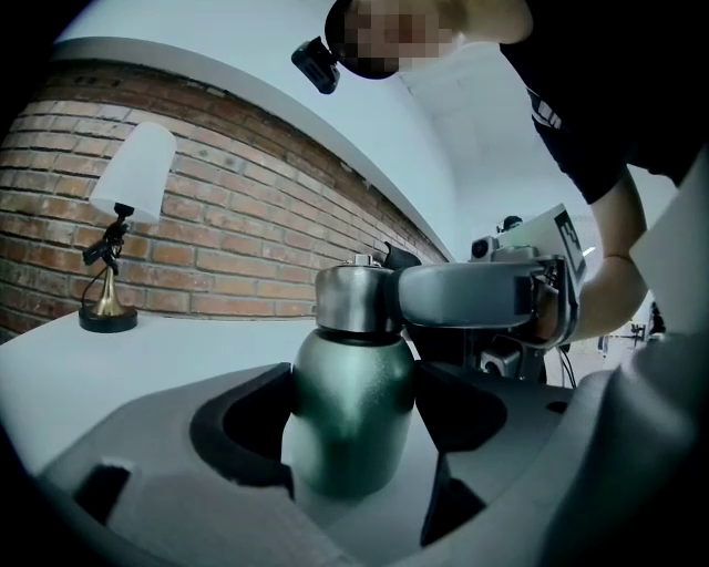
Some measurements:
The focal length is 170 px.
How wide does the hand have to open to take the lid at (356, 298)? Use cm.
Approximately 3.6 cm.
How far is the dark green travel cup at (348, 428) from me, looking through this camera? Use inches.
Approximately 2.7 in.
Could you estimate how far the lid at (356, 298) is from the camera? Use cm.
Approximately 8.0 cm.
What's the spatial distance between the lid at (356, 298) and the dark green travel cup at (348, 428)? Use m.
Approximately 0.067 m.
